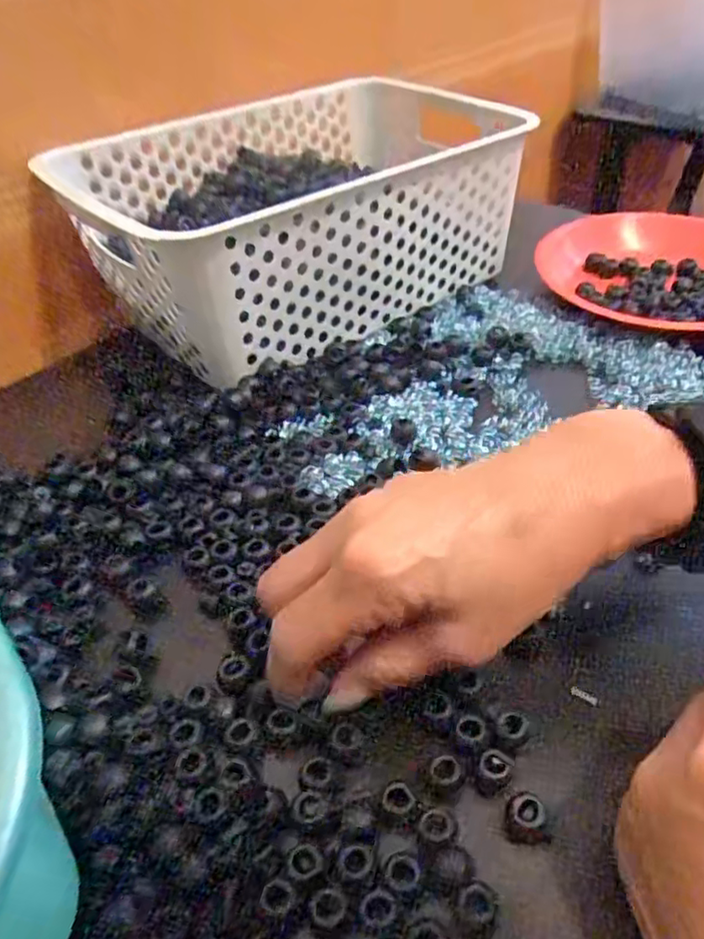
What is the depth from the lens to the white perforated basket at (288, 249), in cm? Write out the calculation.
Opposite edges: (74, 227), (537, 115)
Physical size parallel to the image plane ≈ 37.3 cm
Apparent size = √((537 − 74)² + (227 − 115)²) = 476 px
Focal length ≈ 630 px
Depth = focal length × physical size / apparent size = 630 × 37.3 / 476 = 49.4 cm
